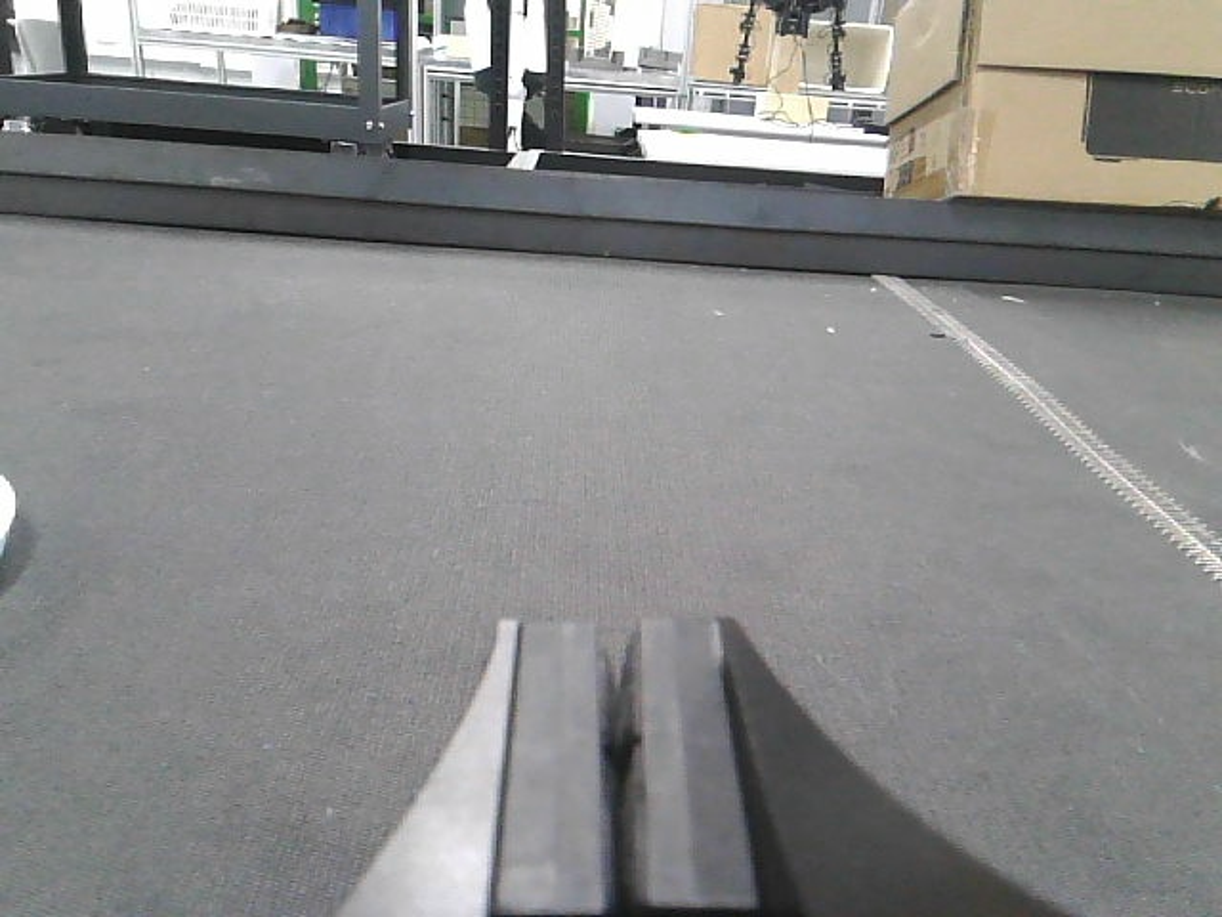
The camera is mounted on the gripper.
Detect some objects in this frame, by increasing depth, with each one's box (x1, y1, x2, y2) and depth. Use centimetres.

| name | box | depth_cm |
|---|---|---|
| brown cardboard box | [886, 0, 1222, 206] | 90.0 |
| metal shelving rack | [0, 0, 416, 149] | 156.9 |

